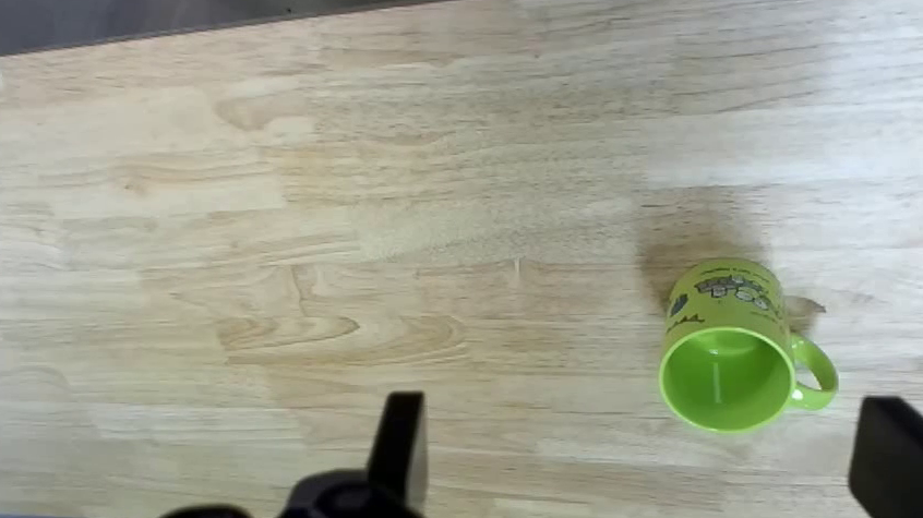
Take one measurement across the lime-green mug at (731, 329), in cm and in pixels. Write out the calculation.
Actual size ≈ 11.9 cm
Endpoints: (711, 261), (761, 425)
Size in the image = √((761 - 711)² + (425 - 261)²) = 171 px
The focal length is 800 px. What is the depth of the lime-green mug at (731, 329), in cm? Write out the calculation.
Distance = focal length × actual size / size in the image = 800 × 11.9 / 171 = 55.7 cm
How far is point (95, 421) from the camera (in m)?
0.84
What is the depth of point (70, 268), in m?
0.73
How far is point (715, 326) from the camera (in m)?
0.50
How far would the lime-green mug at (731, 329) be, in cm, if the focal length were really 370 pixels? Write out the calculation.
Distance = focal length × actual size / size in the image = 370 × 11.9 / 171 = 25.7 cm
